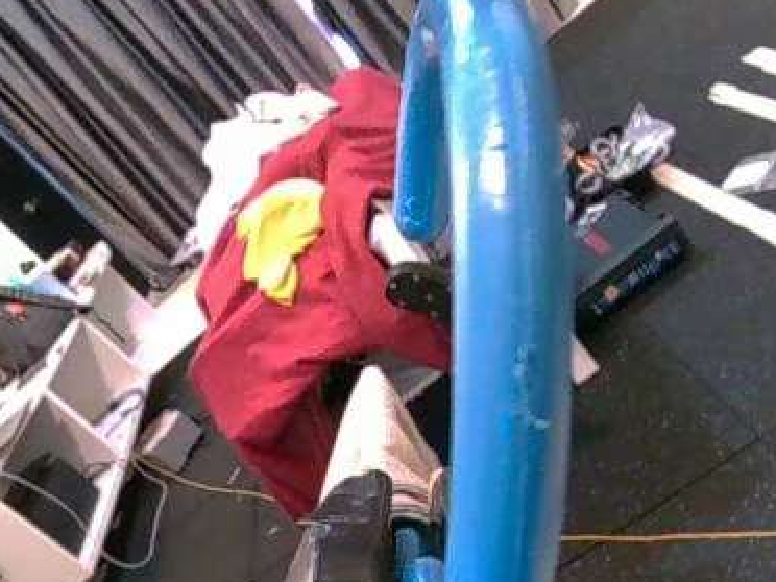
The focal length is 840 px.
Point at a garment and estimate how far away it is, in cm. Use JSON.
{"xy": [278, 224], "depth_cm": 129.2}
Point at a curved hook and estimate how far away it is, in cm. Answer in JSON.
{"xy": [478, 134], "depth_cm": 5.3}
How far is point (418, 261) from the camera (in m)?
1.014
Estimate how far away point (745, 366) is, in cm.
113.7
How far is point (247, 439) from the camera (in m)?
1.208
